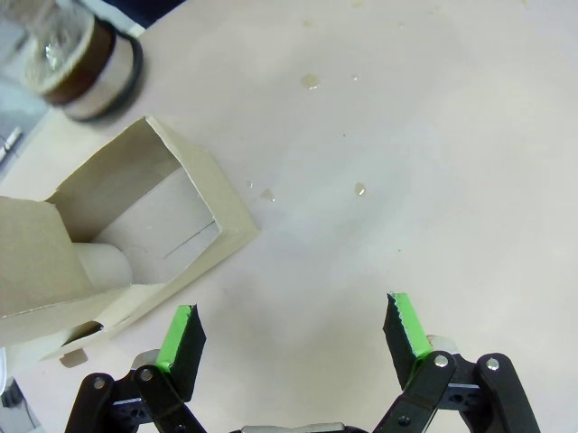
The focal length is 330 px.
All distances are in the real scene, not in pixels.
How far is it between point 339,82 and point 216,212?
0.150 meters

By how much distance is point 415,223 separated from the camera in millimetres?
230

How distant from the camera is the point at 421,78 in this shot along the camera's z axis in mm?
235

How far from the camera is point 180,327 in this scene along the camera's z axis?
121 millimetres

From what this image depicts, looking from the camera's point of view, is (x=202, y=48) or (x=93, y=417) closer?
(x=93, y=417)

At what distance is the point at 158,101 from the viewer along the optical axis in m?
0.267

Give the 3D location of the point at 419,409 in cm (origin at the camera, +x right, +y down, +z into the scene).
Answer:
(3.5, 5.0, 7.2)

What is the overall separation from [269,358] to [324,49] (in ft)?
0.837

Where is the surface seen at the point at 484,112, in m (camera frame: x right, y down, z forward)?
(0.161, -0.090, 0.225)

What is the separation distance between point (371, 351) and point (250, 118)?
0.204 metres

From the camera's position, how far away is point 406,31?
23.8 centimetres

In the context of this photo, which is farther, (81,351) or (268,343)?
(81,351)

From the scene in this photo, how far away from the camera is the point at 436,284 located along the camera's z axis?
22.4 cm

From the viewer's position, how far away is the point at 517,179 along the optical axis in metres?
0.218

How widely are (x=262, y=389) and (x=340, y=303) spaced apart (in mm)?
95

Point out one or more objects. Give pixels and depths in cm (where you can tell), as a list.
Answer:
- pitcher (82, 58)
- carrier (117, 243): 26.3 cm

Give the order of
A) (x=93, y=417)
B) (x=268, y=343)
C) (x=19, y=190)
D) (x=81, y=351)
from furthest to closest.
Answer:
(x=19, y=190) > (x=81, y=351) > (x=268, y=343) > (x=93, y=417)

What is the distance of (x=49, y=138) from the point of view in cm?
28.6
